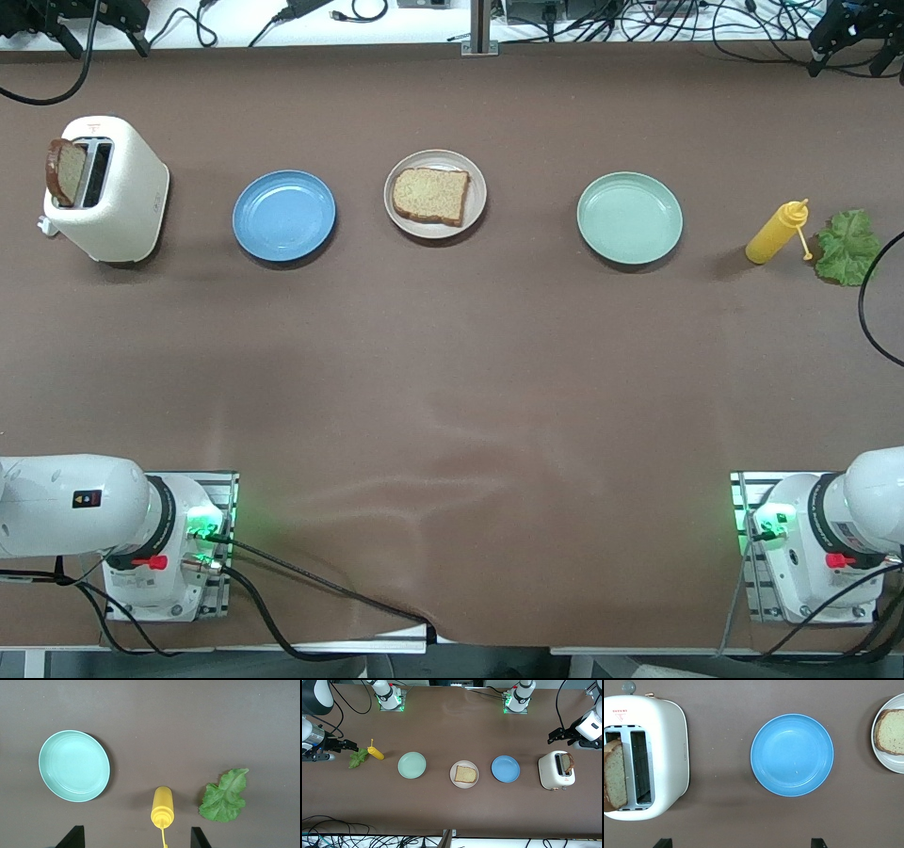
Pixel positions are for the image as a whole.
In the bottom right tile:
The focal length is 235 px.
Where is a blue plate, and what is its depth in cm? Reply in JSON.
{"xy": [792, 755], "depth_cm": 57.1}
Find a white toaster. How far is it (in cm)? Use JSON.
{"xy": [672, 746], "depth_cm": 43.7}
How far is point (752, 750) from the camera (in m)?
0.55
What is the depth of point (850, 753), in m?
0.58
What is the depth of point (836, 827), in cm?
60.9
